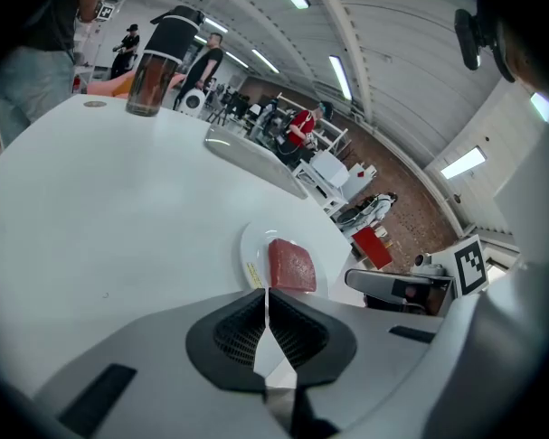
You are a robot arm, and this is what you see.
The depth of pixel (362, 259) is 2.94 meters.
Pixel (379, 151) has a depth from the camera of 2.94 meters.
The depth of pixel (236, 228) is 0.17 meters.
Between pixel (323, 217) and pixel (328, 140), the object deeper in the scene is pixel (328, 140).
